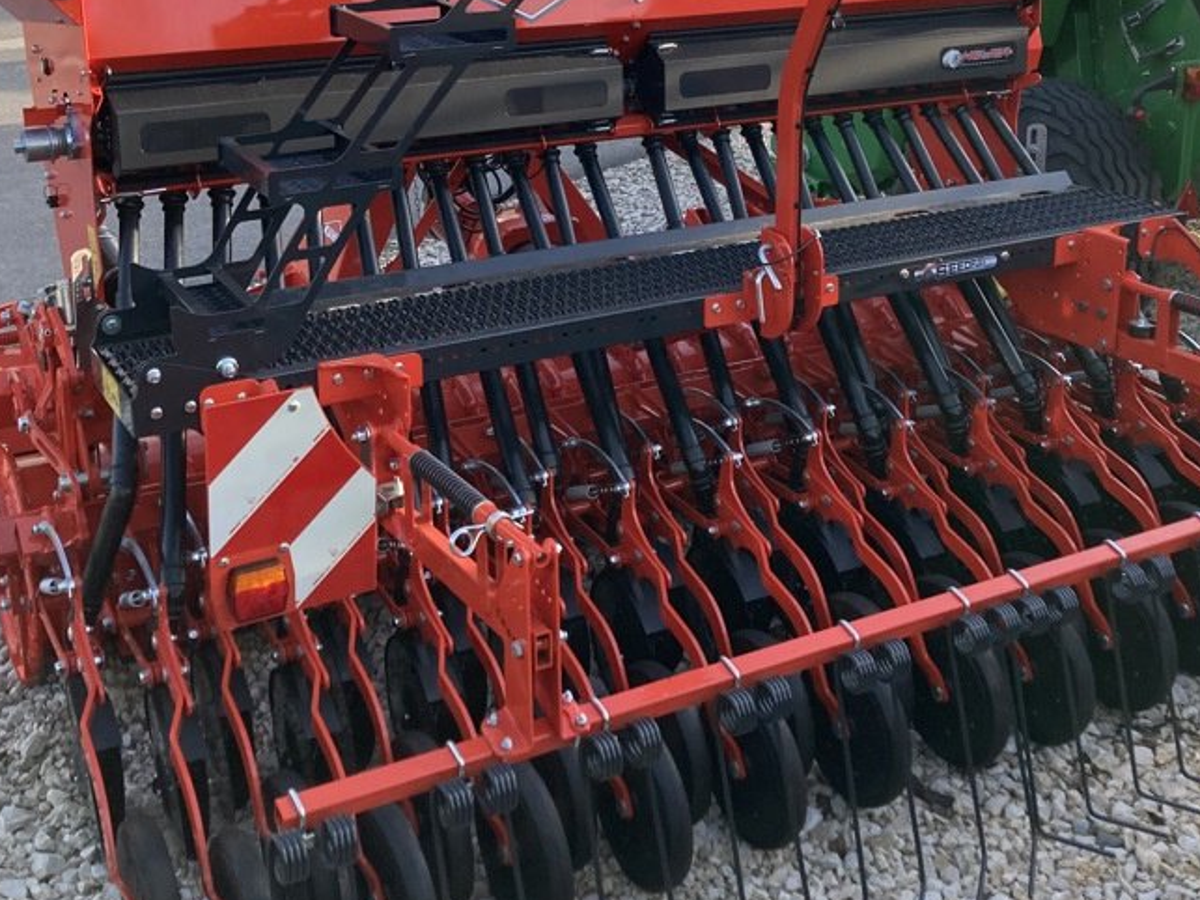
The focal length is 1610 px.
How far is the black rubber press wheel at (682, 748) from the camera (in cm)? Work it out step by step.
Edge pixels: (643, 660), (710, 808)
Actual size ≈ 30.0 cm
Size in pixels = √((710 - 643)² + (808 - 660)²) = 162 px
Depth = focal length · actual size / size in pixels = 1610 · 30.0 / 162 = 298.1 cm
